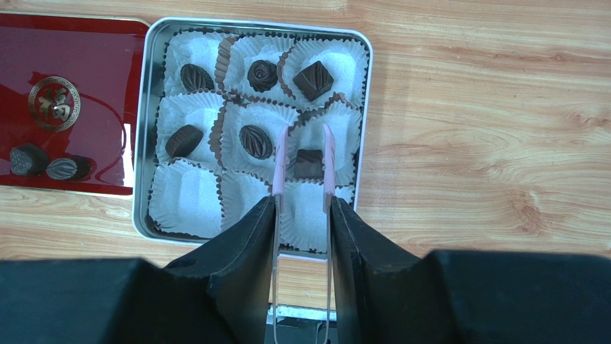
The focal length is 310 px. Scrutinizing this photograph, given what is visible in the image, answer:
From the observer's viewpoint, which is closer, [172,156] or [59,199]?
[172,156]

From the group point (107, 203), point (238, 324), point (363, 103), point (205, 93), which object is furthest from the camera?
point (107, 203)

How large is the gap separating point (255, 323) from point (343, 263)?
3.0cm

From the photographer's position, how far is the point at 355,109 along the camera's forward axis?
0.856 ft

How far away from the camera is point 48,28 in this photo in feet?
1.002

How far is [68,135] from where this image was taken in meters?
0.308

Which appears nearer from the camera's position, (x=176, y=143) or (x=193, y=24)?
(x=193, y=24)

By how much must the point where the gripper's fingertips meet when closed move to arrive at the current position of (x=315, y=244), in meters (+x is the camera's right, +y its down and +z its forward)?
(0.013, 0.046, 0.112)

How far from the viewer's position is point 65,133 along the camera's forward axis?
308 millimetres

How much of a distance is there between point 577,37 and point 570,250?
194mm

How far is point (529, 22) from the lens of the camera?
0.913 ft

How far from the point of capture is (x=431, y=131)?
28.7 cm

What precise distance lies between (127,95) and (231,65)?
115 millimetres

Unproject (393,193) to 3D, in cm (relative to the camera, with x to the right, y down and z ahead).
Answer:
(8.7, 2.2, 29.1)

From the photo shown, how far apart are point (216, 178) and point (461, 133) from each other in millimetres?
229

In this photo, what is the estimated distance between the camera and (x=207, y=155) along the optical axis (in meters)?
0.287

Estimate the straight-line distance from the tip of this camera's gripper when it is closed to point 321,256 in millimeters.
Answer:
118

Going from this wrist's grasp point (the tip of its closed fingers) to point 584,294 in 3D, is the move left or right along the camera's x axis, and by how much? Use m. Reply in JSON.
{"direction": "right", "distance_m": 0.030}

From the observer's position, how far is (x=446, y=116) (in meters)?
0.286

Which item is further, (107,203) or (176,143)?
(107,203)

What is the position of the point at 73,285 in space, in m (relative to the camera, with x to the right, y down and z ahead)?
(-0.025, 0.012, 0.033)

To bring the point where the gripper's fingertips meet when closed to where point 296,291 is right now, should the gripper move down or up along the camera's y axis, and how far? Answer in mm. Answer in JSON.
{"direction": "down", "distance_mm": 101}

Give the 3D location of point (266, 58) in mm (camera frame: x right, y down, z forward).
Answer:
(-32, -103, 280)

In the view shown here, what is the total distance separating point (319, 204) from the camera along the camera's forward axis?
0.871ft

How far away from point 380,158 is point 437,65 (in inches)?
3.97

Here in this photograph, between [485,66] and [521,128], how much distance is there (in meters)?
0.067

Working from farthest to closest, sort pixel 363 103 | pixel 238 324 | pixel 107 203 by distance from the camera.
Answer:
pixel 107 203 > pixel 363 103 > pixel 238 324
